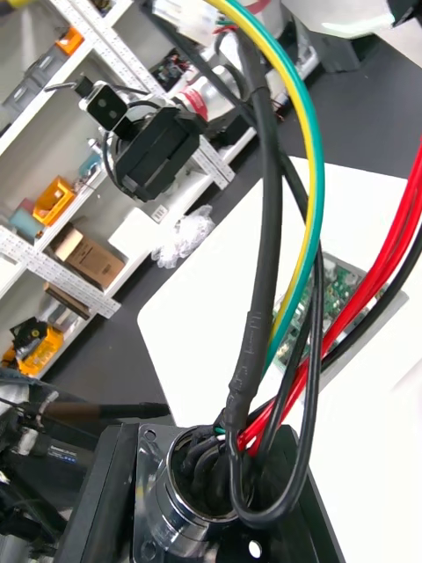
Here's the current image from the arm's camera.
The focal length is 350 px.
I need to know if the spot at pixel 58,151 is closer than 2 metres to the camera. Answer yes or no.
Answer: No
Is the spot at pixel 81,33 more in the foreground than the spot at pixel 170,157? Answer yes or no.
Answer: No
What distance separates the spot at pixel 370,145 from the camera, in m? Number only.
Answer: 1.91
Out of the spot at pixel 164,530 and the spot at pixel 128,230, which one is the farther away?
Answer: spot at pixel 128,230
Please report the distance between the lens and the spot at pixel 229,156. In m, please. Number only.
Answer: 2.70
